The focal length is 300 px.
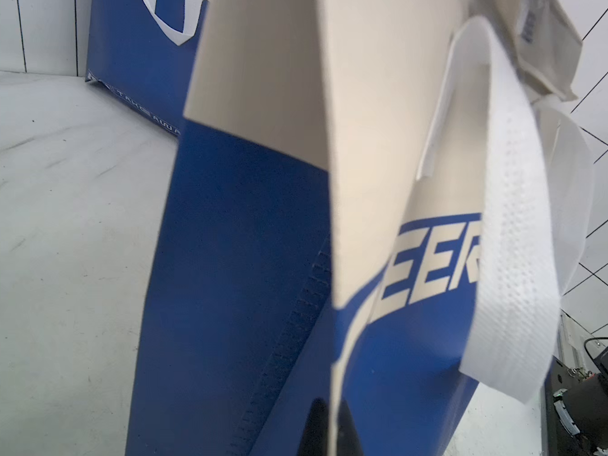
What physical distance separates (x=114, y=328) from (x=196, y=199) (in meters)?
0.193

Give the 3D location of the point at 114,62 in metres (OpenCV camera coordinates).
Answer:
(-0.228, -0.187, 0.387)

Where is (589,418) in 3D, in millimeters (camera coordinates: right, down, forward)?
(331, 207, 326)

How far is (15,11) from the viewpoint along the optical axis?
38.2cm

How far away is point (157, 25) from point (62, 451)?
37.3cm

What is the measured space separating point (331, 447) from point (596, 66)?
648 millimetres

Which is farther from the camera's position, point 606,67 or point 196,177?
point 606,67

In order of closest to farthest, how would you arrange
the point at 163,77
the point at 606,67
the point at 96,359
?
the point at 96,359
the point at 163,77
the point at 606,67

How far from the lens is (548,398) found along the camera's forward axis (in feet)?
1.195

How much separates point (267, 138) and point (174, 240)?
0.040 meters

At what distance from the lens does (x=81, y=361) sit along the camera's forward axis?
0.200 metres

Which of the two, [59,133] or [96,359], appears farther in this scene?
[59,133]

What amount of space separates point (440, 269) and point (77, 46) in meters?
0.552

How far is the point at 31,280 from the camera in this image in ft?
0.730

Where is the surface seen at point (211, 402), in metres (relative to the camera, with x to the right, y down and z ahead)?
(-0.031, 0.055, 0.101)

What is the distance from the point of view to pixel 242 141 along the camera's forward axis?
70 millimetres

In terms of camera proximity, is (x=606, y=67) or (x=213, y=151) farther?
(x=606, y=67)

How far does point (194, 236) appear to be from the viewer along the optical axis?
8.4cm

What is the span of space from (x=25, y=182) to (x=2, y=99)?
0.418 feet

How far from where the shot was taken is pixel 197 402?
0.104 metres

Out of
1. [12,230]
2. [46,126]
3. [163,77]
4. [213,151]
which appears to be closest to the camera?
[213,151]

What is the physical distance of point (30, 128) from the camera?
0.324m

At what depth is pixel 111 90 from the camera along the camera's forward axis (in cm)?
41.0
